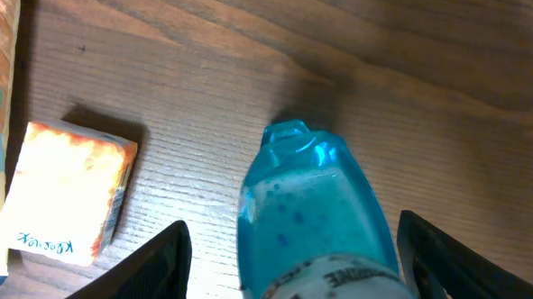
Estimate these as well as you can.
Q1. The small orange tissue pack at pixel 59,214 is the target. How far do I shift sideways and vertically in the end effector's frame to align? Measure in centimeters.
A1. 12.4 to the left and 3.4 down

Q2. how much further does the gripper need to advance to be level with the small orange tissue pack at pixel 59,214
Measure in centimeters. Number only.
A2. 5.3

